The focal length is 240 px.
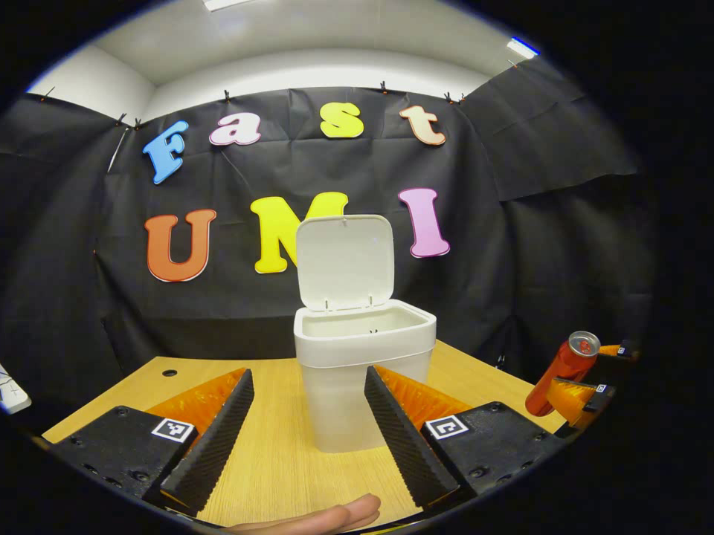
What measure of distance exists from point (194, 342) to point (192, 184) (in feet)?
2.10

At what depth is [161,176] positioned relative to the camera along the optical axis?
60.7 cm

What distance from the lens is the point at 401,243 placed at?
0.82 metres

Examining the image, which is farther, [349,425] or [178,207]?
[178,207]

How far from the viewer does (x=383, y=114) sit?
877 mm

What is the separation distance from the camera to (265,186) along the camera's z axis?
0.74 meters

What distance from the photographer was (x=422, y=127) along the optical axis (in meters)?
0.86

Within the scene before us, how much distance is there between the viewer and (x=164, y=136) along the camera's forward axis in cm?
60.2

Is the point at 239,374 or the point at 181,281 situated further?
the point at 181,281

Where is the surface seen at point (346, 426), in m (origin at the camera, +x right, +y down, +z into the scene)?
(-0.001, 0.240, 0.253)

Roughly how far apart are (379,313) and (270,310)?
42.9 cm

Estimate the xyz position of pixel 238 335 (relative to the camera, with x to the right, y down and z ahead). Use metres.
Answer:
(-0.375, 0.252, 0.667)

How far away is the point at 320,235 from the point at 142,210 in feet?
2.44

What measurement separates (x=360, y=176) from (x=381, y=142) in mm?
222

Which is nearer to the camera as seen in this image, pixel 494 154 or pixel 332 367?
pixel 332 367

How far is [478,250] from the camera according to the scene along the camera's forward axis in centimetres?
85.4

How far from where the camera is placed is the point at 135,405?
27.0 centimetres
